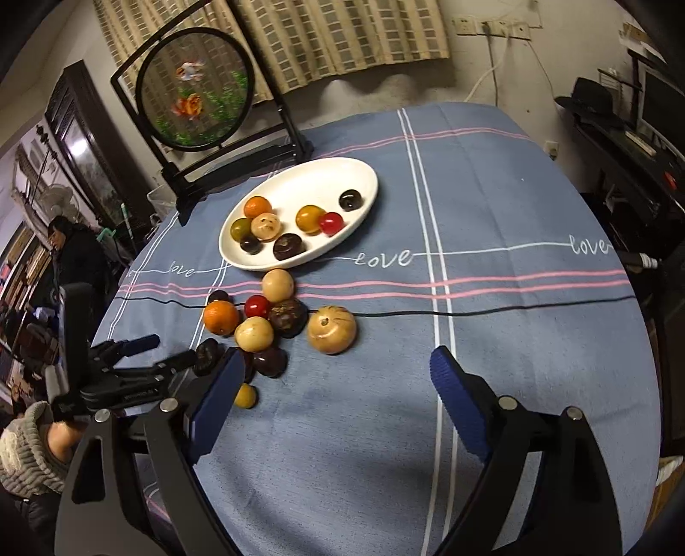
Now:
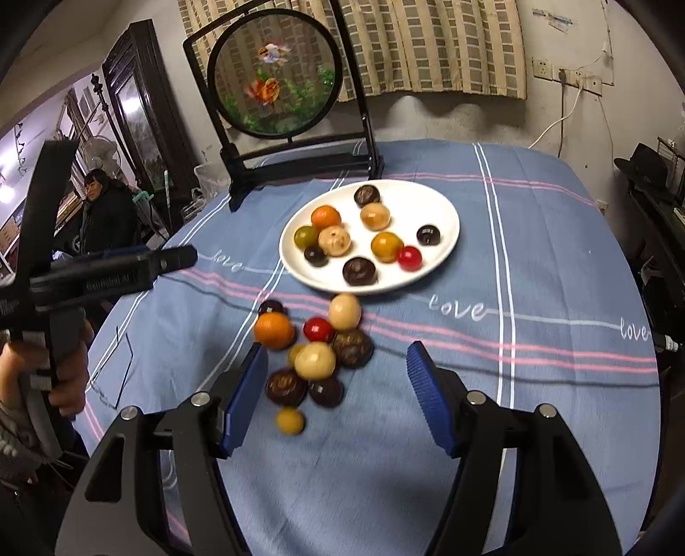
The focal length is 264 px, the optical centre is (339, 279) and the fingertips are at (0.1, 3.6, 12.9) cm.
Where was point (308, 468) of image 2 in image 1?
[266, 437]
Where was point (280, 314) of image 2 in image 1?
[225, 302]
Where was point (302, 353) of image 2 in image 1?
[240, 328]
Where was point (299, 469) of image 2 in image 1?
[258, 440]
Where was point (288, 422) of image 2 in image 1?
[243, 397]
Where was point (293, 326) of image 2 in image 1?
[237, 310]
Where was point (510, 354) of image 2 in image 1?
[444, 291]
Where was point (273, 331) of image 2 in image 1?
[217, 316]
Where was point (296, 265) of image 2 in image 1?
[234, 256]
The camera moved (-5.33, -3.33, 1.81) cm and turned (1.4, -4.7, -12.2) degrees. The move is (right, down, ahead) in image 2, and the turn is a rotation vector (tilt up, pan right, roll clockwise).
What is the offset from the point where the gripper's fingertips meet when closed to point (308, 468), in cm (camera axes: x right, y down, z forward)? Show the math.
Same point in image 1: (266, 437)
Lens distortion: too large to triangulate
Estimated depth ≈ 18.9 cm
Right of the camera ≈ -2.7 cm
Down from the camera ≈ 16.9 cm
Offset = (right, down, depth) − fingertips = (-2.7, 16.9, 18.9) − (0.1, 3.6, 12.9) = (-2.8, 13.3, 6.0) cm
Would closing now pinch that exact spot? no
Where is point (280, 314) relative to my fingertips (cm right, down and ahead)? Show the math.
Same point in image 1: (225, 302)
Lens distortion: too large to triangulate
Estimated depth ≈ 28.5 cm
Right of the camera ≈ -6.5 cm
Down from the camera ≈ 3.9 cm
Offset = (right, down, depth) − fingertips = (-6.5, 3.9, 28.5) − (0.1, 3.6, 12.9) = (-6.6, 0.3, 15.6) cm
Would closing now pinch that exact spot? no
